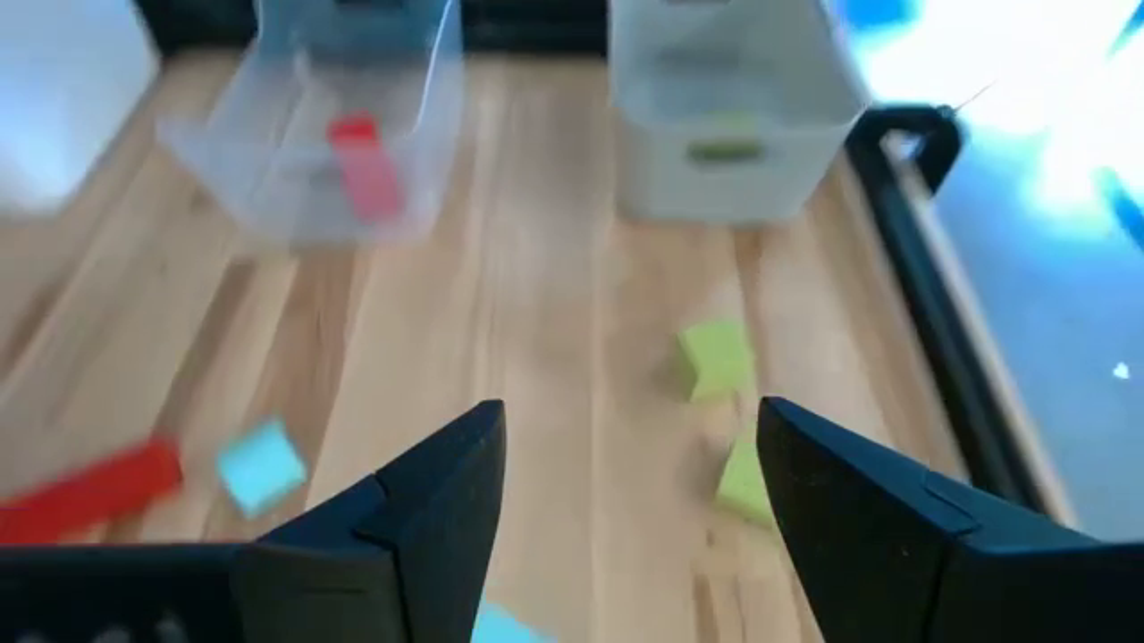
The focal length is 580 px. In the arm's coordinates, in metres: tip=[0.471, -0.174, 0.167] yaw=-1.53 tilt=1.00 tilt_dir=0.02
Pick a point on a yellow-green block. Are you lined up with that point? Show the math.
Yellow-green block: at (740, 497)
Going straight down, the gripper lands at: (593, 607)
Offset right in the picture ≈ 0.067 m
Offset up in the picture ≈ 0.042 m
Picture right, in the arm's axes = (cos(yaw), sin(yaw)) = (cos(-1.53), sin(-1.53)) = (0.041, -0.999)
Picture up, in the arm's axes = (-sin(yaw), cos(yaw)) = (0.999, 0.041)
Move = offset right × picture right + offset up × picture up = 0.067 × (0.041, -0.999) + 0.042 × (0.999, 0.041) = (0.045, -0.065) m
Goal = tip + move = (0.471, -0.174) + (0.045, -0.065) = (0.516, -0.239) m
Distance to move = √(0.045² + (-0.065)²) = 0.079 m
Lined up (within 0.02 m)? 0.079 ≥ 0.02, so no
